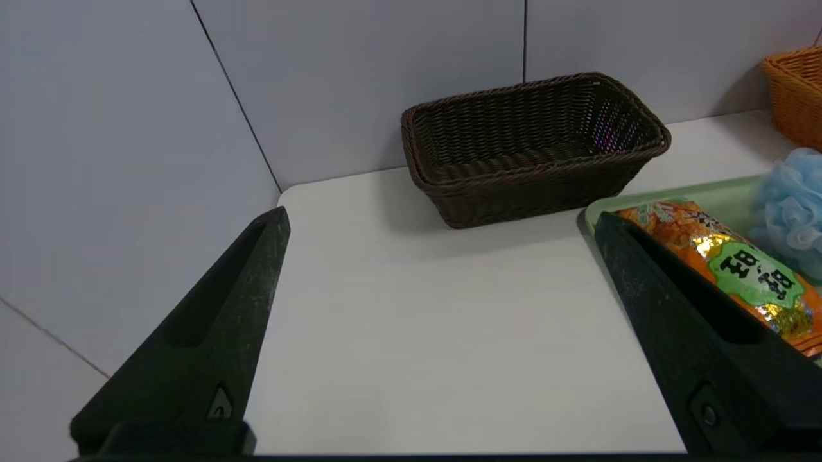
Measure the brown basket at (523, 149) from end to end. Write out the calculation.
Actual size ≈ 29.3 cm
Opposite edges: (410, 171), (662, 125)
Size in pixels = sqrt((662 - 410)^2 + (171 - 125)^2) = 256 px
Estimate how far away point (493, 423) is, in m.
0.362
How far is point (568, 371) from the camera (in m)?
0.383
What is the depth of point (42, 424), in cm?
24.9
